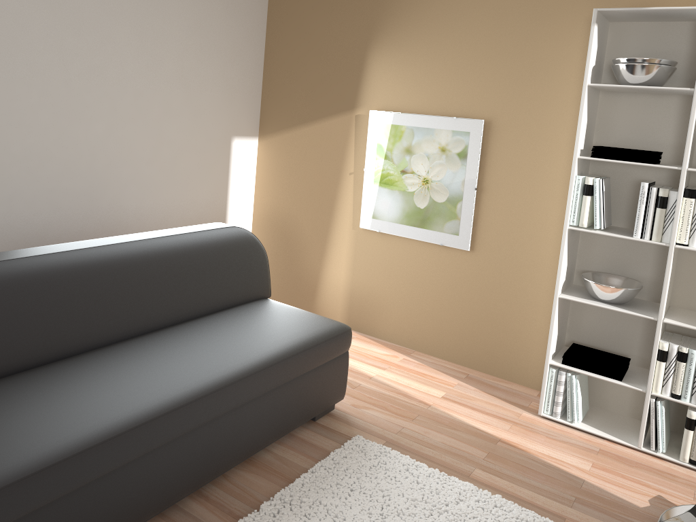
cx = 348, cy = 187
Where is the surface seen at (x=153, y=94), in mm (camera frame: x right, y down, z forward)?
(-1232, -585, 3798)

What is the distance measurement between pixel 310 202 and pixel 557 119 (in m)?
1.85

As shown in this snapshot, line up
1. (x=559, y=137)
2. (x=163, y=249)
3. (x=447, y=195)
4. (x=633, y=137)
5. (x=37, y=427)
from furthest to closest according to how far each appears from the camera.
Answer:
(x=447, y=195) → (x=559, y=137) → (x=633, y=137) → (x=163, y=249) → (x=37, y=427)

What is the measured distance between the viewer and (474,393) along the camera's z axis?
11.3ft

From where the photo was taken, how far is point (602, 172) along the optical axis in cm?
329

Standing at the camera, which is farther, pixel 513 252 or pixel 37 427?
pixel 513 252

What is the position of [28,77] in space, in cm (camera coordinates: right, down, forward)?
(-167, -57, 313)

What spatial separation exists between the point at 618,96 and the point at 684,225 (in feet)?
2.59

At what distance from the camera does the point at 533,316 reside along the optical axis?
3546 millimetres

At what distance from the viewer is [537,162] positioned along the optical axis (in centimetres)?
348

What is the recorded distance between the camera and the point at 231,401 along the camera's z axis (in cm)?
232

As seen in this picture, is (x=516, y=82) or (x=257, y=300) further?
(x=516, y=82)

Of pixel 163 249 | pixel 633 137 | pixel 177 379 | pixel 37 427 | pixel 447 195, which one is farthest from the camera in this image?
pixel 447 195

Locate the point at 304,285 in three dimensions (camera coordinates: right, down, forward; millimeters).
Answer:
(-329, 742, 4493)

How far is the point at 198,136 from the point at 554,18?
95.1 inches

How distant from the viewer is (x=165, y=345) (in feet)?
8.35

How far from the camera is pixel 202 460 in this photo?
2.27 metres

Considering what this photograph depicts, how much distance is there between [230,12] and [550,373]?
312cm

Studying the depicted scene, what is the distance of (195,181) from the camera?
4.19 m

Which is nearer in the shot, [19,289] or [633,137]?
[19,289]

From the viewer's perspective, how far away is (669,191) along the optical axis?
2848mm

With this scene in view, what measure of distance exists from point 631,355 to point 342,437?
164 centimetres

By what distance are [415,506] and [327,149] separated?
2.52 metres
